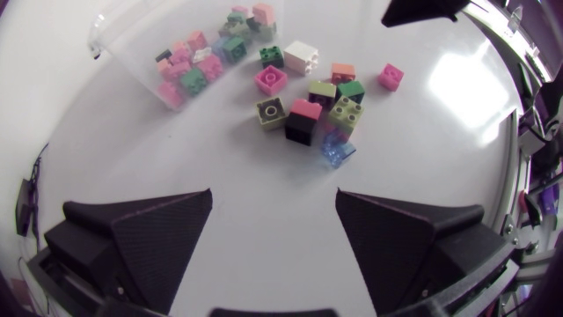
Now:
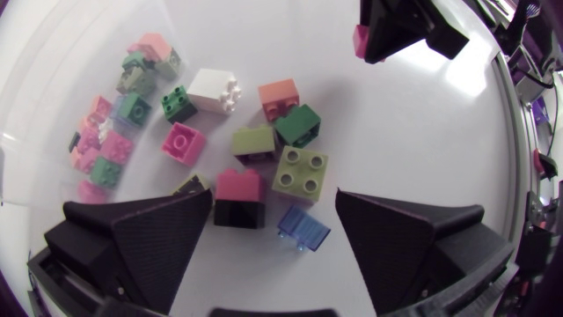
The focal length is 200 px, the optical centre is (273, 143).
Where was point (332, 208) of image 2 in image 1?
[357, 149]
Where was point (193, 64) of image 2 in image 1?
[286, 37]
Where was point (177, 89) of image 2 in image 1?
[274, 47]
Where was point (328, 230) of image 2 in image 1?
[354, 149]
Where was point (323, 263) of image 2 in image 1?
[341, 184]
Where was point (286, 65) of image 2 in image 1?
[350, 59]
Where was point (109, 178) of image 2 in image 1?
[197, 86]
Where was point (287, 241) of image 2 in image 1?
[323, 158]
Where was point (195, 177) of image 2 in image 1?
[277, 98]
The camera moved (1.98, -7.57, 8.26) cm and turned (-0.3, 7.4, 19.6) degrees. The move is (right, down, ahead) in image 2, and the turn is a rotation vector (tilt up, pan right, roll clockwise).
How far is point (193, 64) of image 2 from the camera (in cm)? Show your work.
In image 1: (286, 37)
Lens distortion: too large to triangulate
Depth ~ 23.2 cm
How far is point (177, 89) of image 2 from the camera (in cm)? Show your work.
In image 1: (274, 47)
Lens distortion: too large to triangulate
Depth ~ 19.3 cm
